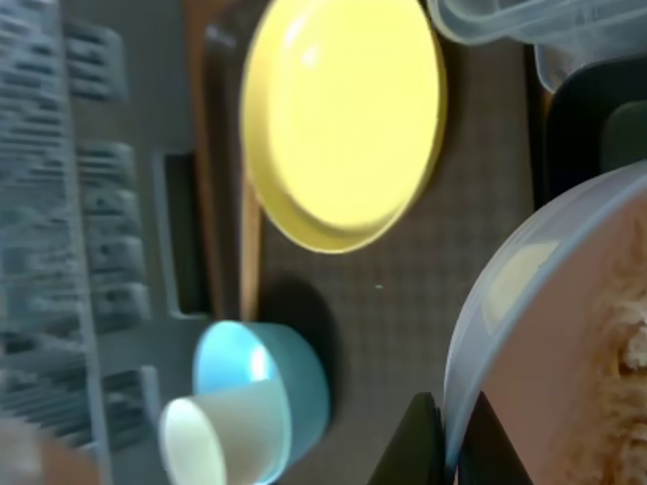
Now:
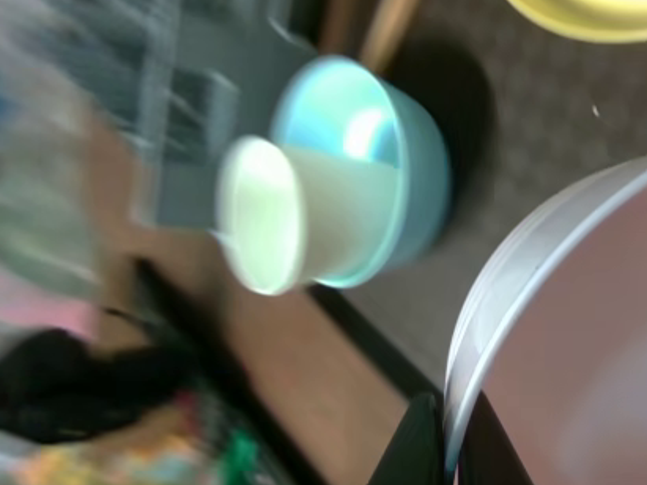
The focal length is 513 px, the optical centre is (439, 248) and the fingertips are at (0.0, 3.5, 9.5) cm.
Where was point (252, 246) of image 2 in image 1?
[193, 481]
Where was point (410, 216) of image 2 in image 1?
[297, 408]
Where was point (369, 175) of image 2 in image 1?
[261, 392]
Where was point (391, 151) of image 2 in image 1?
[270, 368]
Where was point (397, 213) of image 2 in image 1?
[285, 410]
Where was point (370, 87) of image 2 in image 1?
[241, 332]
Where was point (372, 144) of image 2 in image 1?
[265, 367]
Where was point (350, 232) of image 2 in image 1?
[260, 439]
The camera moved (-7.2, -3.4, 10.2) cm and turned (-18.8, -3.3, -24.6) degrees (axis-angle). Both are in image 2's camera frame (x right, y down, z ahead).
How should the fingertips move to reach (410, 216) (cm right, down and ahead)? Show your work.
Same point in image 1: (297, 408)
Lens distortion: small
With the camera's turn undone = (297, 408) rotated by (18.8, 3.3, 24.6) degrees = (315, 175)
Parallax in x = 315 - 410 = -95 px
Pixels from centre = 315 - 439 = -124 px
Depth = (focal length * move right - pixels from centre * move ahead) / parallax = (513 * (-7.2) - (-124) * 10.2) / (-95) = (-3693.6 - (-1264.8)) / (-95) = -2428.8 / (-95) = 25.6 cm
Right of the camera = (x - centre x) * depth / focal length = (410 - 439) * 25.6 / 513 = -1.4 cm
Down from the camera = (y - centre y) * depth / focal length = (216 - 248) * 25.6 / 513 = -1.6 cm
From the fingertips = (right, down, depth) - fingertips = (-1.4, -1.6, 25.6) - (0.0, 3.5, 9.5) = (-1.4, -5.1, 16.1) cm
Between the fingers? no
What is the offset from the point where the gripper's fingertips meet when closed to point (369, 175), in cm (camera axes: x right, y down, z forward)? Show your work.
Same point in image 1: (261, 392)
Lens distortion: small
With the camera's turn undone = (261, 392) rotated by (18.8, 3.3, 24.6) degrees = (288, 146)
Parallax in x = 288 - 369 = -81 px
Pixels from centre = 288 - 439 = -151 px
Depth = (focal length * move right - pixels from centre * move ahead) / parallax = (513 * (-7.2) - (-151) * 10.2) / (-81) = (-3693.6 - (-1540.2)) / (-81) = -2153.4 / (-81) = 26.6 cm
Right of the camera = (x - centre x) * depth / focal length = (369 - 439) * 26.6 / 513 = -3.6 cm
Down from the camera = (y - centre y) * depth / focal length = (175 - 248) * 26.6 / 513 = -3.8 cm
From the fingertips = (right, down, depth) - fingertips = (-3.6, -3.8, 26.6) - (0.0, 3.5, 9.5) = (-3.6, -7.3, 17.1) cm
Between the fingers? no
